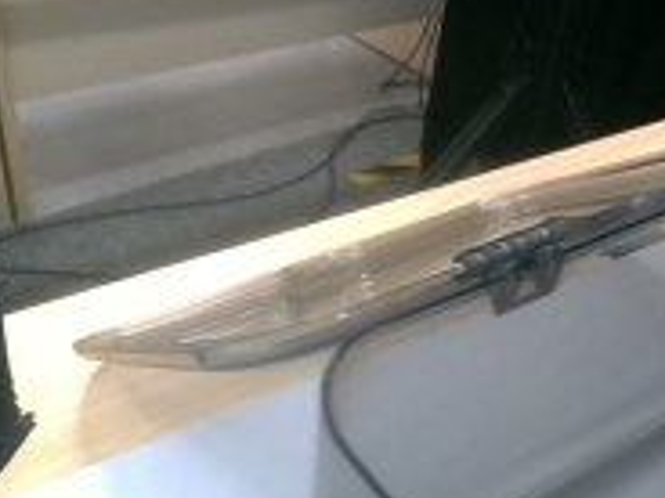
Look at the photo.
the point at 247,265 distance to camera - 0.35 metres.
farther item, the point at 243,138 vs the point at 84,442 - The point at 243,138.
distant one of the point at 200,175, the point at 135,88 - The point at 135,88.
